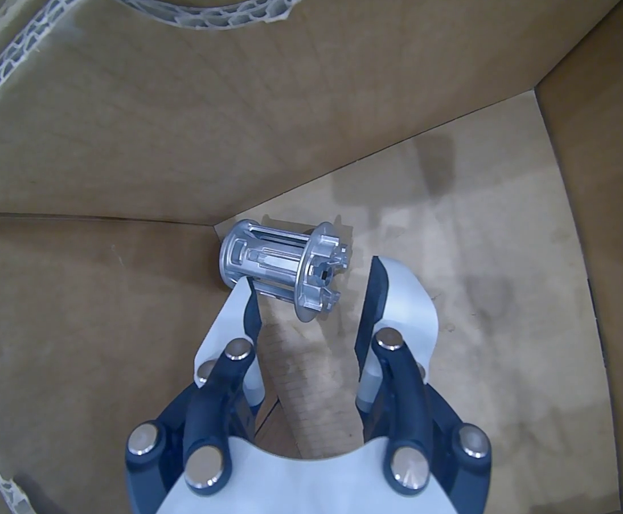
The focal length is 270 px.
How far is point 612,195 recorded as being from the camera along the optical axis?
11.4cm

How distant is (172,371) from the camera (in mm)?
133

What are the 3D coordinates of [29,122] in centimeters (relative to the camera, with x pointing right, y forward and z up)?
(-6.9, 6.4, 3.3)

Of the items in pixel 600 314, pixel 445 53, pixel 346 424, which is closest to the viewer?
pixel 445 53

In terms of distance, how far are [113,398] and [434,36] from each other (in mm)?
172

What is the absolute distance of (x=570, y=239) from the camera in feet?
0.497

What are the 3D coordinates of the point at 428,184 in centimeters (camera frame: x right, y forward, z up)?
(7.2, 17.1, 4.4)

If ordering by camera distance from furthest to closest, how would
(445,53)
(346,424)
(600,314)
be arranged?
(346,424)
(600,314)
(445,53)

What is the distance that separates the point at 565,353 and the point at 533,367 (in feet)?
0.067

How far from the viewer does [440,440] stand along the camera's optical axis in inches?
2.69

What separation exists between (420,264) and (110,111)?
0.166 m

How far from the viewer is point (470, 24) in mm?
83

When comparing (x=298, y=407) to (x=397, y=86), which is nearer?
(x=397, y=86)

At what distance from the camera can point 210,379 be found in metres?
0.078

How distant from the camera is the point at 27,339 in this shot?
86 mm

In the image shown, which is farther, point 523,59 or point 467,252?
point 467,252

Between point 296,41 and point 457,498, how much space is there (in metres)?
0.117

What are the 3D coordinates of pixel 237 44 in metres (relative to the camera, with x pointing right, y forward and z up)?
(-0.018, 0.067, 0.051)

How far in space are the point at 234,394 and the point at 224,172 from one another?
96 mm

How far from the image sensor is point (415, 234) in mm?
175

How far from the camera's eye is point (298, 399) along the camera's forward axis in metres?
0.205

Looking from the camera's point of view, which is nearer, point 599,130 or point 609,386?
point 599,130

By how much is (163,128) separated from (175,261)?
9.2cm
